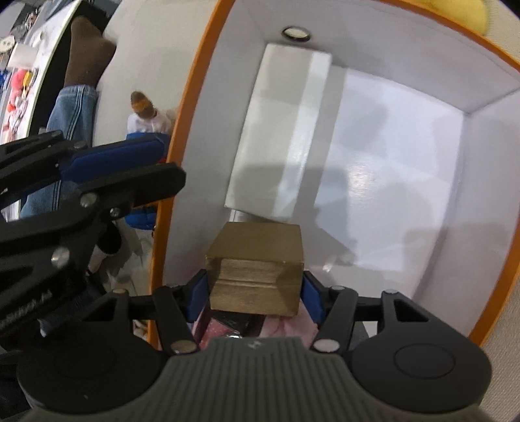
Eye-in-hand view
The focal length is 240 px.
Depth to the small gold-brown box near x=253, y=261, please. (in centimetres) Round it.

12

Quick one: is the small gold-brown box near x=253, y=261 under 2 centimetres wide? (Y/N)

N

